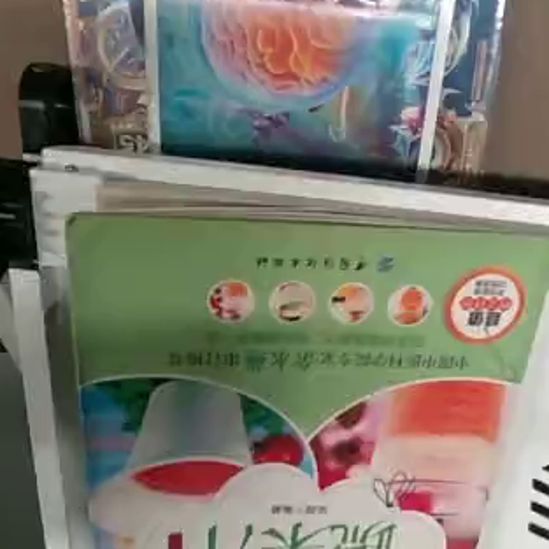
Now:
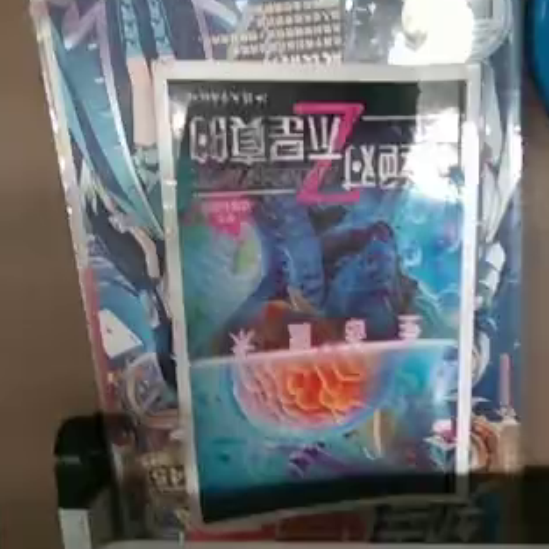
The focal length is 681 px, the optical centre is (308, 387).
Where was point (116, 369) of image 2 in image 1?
[87, 16]
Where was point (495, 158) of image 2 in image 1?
out of view
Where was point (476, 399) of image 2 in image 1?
[447, 89]
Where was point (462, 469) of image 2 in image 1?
[423, 162]
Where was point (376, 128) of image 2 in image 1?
out of view
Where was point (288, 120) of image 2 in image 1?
out of view
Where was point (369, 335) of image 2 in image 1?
out of view
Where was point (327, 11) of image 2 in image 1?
out of view
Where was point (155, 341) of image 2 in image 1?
out of view
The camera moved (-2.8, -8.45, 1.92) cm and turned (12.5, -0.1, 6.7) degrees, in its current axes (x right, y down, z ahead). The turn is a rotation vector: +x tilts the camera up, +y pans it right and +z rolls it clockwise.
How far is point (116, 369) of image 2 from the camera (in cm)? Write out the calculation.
Match in image 1: (87, 16)
Lens distortion: small
With the camera's turn undone = (87, 16) rotated by (-12.5, 0.1, -6.7) degrees = (76, 215)
Disparity in y = 215 − 369 = -154 px
Pixels from centre = 215 − 387 = -172 px
Depth = (focal length × move down − pixels from centre × move ahead) / disparity = (681 × (-8.45) − (-172) × 1.92) / (-154) = (-5754.45 − (-330.24)) / (-154) = -5424.21 / (-154) = 35.2 cm
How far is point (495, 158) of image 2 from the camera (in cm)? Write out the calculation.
Match in image 1: out of view, so can't triangulate
Estimated depth ≈ 30.5 cm
